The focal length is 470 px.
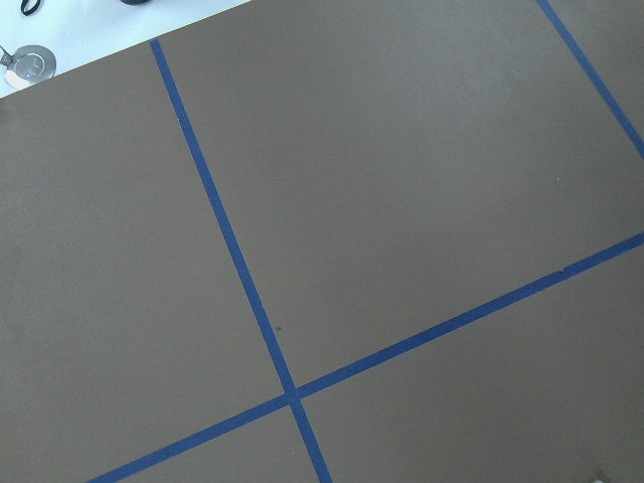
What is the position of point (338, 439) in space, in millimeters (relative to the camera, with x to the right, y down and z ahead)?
(14, 169, 403)

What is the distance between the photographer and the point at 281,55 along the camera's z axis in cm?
49.8

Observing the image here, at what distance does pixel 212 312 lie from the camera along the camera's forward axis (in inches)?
17.07

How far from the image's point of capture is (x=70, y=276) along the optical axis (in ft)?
1.465

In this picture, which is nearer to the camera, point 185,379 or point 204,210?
point 185,379

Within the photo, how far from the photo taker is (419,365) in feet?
1.362

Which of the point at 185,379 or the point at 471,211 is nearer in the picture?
the point at 185,379

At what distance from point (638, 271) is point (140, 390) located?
467 millimetres

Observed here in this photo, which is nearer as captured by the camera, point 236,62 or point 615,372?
point 615,372

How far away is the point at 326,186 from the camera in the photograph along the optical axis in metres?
0.460

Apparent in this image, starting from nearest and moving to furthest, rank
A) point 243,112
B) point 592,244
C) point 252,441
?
point 252,441, point 592,244, point 243,112

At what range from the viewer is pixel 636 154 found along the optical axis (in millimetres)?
456

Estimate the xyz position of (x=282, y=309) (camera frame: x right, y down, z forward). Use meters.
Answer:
(-0.037, 0.061, 0.432)

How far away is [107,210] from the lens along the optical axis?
462 millimetres

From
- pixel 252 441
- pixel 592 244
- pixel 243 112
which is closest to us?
pixel 252 441

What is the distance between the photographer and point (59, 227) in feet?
1.506

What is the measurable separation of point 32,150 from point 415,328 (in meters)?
0.425

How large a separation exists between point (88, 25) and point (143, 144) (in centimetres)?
28.1

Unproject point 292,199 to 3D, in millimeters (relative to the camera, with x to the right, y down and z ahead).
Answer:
(-29, -43, 458)

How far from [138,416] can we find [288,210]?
0.230 metres

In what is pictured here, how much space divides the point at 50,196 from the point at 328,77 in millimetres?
307

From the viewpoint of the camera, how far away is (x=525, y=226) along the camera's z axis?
0.443 metres

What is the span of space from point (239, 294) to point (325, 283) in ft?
0.265
